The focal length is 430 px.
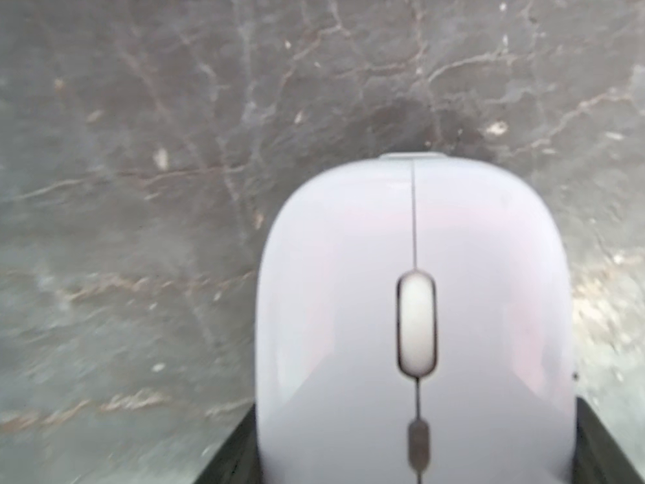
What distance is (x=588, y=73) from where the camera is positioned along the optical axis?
0.077 meters

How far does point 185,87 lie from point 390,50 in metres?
0.042

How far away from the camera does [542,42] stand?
3.03 inches

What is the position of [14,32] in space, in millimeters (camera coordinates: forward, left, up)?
(96, 59, 39)

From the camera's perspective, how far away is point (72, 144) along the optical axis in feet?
0.330

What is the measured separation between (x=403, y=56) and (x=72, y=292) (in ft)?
0.285

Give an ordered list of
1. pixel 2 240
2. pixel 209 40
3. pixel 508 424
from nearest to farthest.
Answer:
pixel 508 424, pixel 209 40, pixel 2 240

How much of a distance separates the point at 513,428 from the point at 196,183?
0.075 meters

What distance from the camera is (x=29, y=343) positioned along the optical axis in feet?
0.383

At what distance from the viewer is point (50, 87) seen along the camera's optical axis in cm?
9.8

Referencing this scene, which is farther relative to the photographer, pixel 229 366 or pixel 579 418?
pixel 229 366

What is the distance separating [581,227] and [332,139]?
0.057 metres

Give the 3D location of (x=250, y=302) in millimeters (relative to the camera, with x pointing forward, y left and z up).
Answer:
(105, 14, -12)

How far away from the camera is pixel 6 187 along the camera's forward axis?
0.348 feet

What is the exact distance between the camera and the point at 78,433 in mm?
122

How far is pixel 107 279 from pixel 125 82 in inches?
1.60

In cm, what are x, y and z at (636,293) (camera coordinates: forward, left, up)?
(8.9, -7.2, -1.2)

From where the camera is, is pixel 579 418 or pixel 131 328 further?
pixel 131 328

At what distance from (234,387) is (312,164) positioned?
53 millimetres

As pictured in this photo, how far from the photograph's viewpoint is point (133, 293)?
4.29 inches

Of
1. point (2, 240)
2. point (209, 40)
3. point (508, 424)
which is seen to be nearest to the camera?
point (508, 424)

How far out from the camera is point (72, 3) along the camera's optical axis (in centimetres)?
9.2

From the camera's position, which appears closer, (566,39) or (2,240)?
(566,39)
